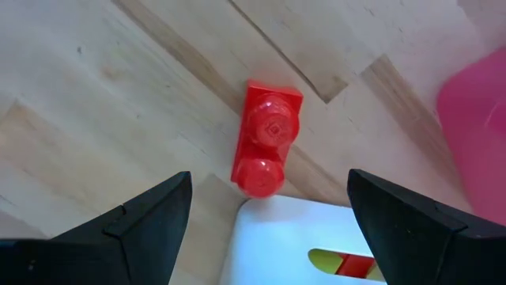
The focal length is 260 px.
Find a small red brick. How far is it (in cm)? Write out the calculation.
Position in the image: (268, 138)
Edge pixels: (257, 197), (276, 87)
Size in pixels = √((276 − 257)² + (197 − 87)²) = 112 px
Real size ≈ 6.3 cm
Depth = focal length × real size ÷ size in pixels = 260 × 6.3 ÷ 112 = 14.6 cm
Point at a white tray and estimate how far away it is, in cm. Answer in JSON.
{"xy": [316, 245], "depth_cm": 14.5}
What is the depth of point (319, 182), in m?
0.187
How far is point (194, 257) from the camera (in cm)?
21.5
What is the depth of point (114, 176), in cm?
18.1
